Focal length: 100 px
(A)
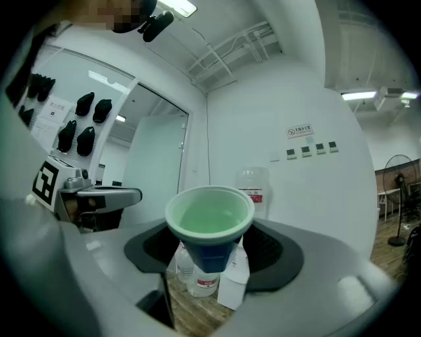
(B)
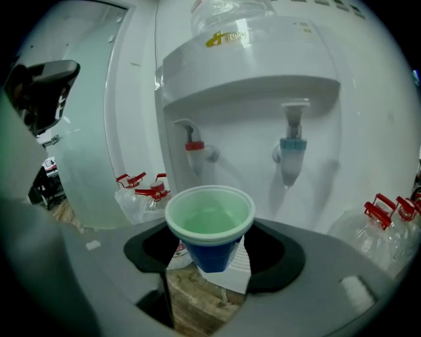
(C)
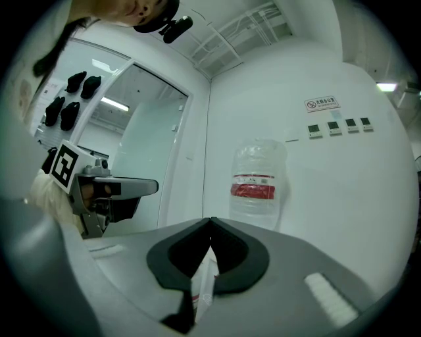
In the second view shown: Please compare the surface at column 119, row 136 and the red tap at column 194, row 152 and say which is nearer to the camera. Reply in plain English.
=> Of the surface at column 119, row 136 and the red tap at column 194, row 152, the shallower in depth is the red tap at column 194, row 152.
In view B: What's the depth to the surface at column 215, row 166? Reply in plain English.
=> Relative to the camera, the surface at column 215, row 166 sits at a depth of 157 mm.
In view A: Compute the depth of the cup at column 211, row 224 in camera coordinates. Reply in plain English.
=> Relative to the camera, the cup at column 211, row 224 sits at a depth of 108 mm.
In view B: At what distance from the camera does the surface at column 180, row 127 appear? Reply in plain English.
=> The z-distance from the camera to the surface at column 180, row 127 is 159 mm.
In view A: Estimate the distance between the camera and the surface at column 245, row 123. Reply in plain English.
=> By my estimate, the surface at column 245, row 123 is 1147 mm from the camera.
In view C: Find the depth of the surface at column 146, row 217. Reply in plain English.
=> The range from the camera to the surface at column 146, row 217 is 897 mm.
